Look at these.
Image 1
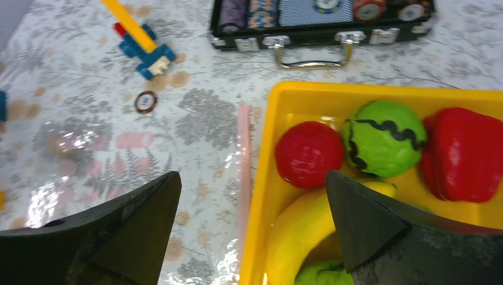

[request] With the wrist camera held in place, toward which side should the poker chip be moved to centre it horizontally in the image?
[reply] Right.
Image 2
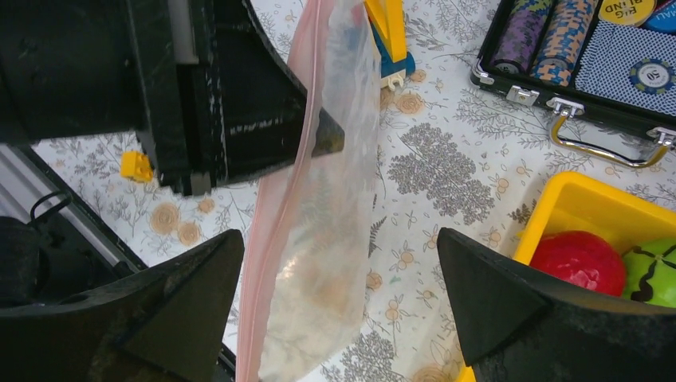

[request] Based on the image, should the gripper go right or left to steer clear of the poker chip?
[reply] Left.
